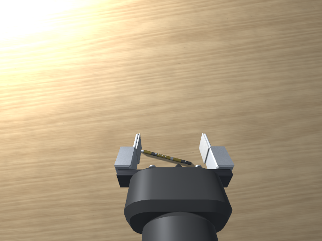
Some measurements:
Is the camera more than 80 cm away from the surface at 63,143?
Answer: No.
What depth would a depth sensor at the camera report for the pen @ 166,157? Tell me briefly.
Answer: The depth is 33.5 cm.
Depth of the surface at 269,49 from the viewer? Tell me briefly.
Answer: The camera is 36.3 cm from the surface at 269,49.
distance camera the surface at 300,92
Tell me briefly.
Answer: Close to 35.0 cm.
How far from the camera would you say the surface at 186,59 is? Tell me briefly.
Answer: Looks like 36.6 cm.
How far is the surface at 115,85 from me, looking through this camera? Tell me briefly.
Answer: Maybe 36.4 cm.
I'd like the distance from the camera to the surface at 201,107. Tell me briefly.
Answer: I'd estimate 35.3 cm.
